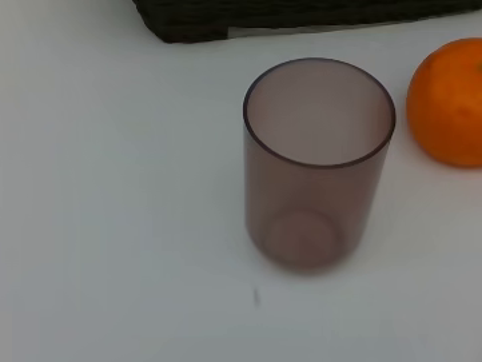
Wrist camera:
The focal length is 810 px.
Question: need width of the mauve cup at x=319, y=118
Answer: 6.4 cm.

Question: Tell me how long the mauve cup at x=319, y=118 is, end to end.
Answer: 10.9 cm.

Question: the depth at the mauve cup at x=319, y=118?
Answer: 40.2 cm.

